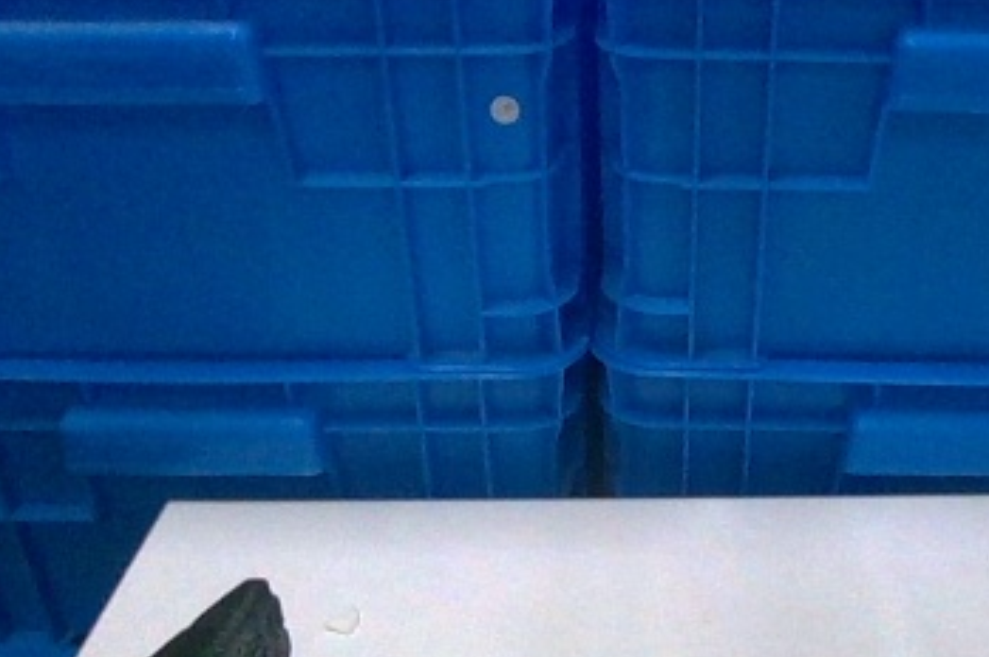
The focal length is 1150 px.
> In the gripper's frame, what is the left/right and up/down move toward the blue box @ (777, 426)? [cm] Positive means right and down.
[3.9, 19.5]
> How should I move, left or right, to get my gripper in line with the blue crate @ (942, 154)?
right
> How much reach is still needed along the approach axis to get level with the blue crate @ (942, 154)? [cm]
32.5
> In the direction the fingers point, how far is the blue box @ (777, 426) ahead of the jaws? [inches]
12.8
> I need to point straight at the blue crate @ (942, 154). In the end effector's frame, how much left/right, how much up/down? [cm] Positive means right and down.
[9.4, 7.6]
